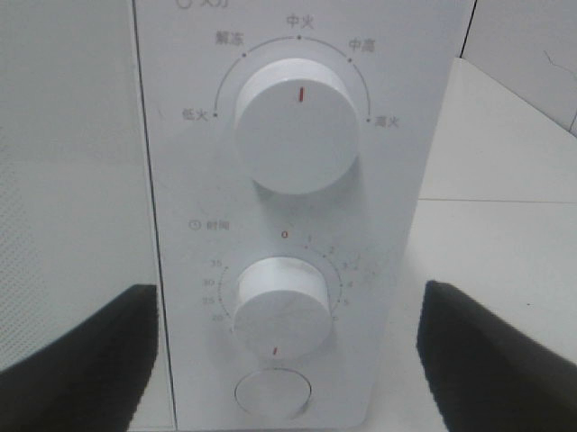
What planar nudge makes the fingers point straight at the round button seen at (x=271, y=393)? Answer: 0.7 cm left; 9.0 cm down.
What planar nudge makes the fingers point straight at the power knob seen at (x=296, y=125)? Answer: 0.3 cm right; 4.6 cm up.
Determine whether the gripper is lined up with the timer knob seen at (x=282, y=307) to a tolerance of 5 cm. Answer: Yes.
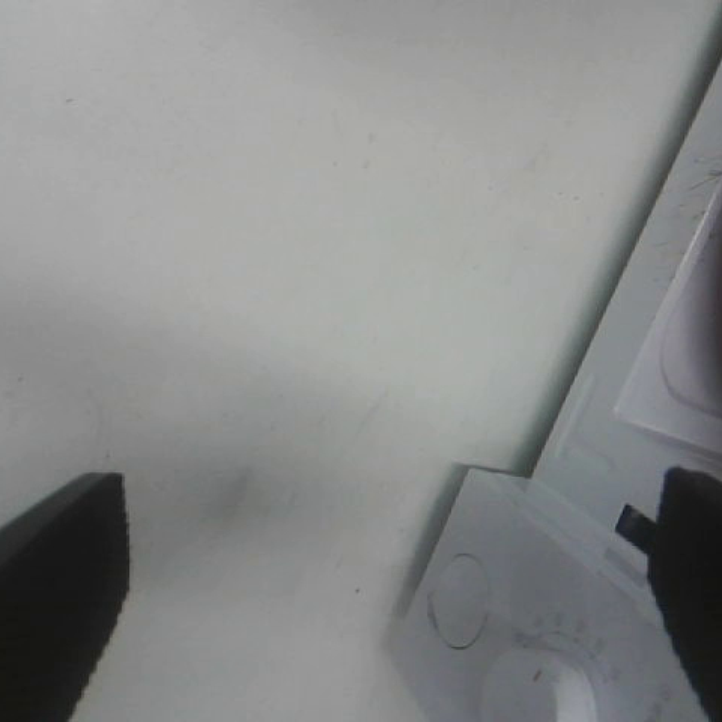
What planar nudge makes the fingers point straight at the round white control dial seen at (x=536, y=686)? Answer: 4.9 cm right; 12.5 cm down.
